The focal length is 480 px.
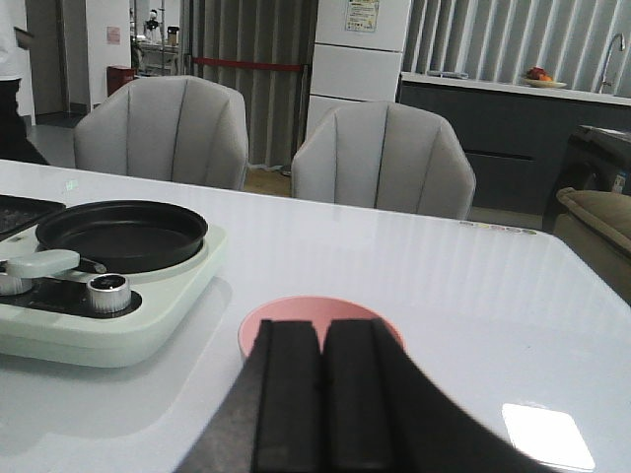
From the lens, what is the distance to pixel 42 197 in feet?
2.605

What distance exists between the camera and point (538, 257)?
30.17 inches

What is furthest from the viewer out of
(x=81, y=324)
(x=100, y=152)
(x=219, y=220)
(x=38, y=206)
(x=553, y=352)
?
(x=100, y=152)

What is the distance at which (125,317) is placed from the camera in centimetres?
38.0

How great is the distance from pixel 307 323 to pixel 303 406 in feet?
0.097

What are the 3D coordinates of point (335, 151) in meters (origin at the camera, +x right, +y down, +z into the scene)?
(0.062, -0.201, 1.322)

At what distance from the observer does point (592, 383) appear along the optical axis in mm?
463

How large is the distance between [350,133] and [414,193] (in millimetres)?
240

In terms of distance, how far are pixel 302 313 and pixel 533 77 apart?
339.0 cm

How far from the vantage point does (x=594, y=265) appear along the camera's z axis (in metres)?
1.399

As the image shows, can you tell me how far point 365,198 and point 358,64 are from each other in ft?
6.695

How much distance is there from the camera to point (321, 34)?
3139mm

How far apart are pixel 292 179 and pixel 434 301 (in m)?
0.733

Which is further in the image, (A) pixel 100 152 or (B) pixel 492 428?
(A) pixel 100 152

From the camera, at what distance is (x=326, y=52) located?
3.168 metres

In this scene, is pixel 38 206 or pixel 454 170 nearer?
pixel 38 206

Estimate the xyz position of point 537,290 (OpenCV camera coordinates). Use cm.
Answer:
(29.9, 8.7, 65.1)

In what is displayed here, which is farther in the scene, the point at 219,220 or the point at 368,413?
the point at 219,220

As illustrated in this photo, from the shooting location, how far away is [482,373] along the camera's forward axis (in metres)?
0.460

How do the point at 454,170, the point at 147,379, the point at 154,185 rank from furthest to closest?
the point at 454,170 → the point at 154,185 → the point at 147,379

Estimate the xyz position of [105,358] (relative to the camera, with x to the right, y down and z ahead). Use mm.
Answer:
(-158, 101, 371)

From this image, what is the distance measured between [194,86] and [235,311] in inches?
41.08

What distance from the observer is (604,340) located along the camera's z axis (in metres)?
0.543
